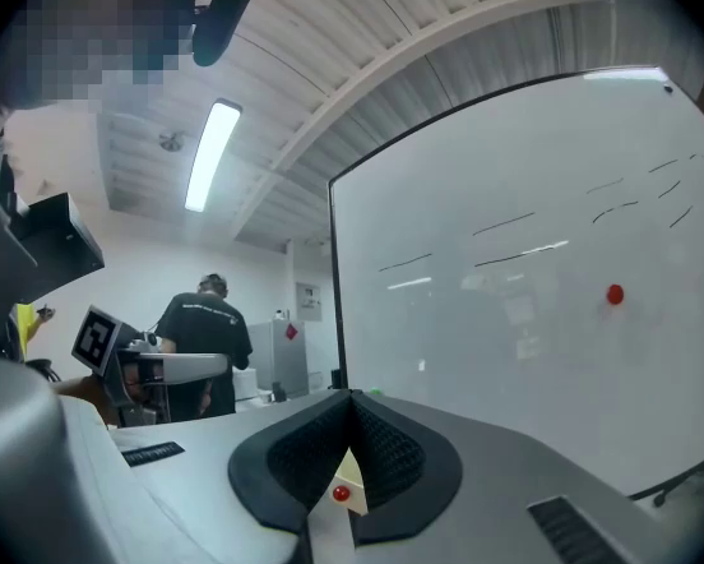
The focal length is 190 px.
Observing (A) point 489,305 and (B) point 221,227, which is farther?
(B) point 221,227

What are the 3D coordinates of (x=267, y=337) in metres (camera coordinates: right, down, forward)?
(-1.074, 0.694, 2.275)

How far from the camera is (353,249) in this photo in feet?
1.732

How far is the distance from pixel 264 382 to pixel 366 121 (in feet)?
10.307

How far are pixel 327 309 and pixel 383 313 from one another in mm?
3256

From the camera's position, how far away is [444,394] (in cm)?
31.4

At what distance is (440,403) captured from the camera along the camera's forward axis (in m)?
0.314

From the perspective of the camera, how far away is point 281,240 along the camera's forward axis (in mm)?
3484

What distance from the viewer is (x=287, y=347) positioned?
2.379 meters

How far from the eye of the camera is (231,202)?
234.0 centimetres

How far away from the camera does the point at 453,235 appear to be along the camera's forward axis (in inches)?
14.46

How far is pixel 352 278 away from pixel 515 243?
1.237 feet

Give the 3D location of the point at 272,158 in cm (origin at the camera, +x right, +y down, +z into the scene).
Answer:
(-87.3, -136.0, 185.9)

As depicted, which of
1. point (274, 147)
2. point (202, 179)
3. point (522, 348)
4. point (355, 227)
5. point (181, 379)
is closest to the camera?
point (181, 379)

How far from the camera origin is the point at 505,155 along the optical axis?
31.4 centimetres

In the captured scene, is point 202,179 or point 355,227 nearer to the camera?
point 355,227

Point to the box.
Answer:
(350, 498)

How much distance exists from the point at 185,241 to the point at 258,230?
116.6cm
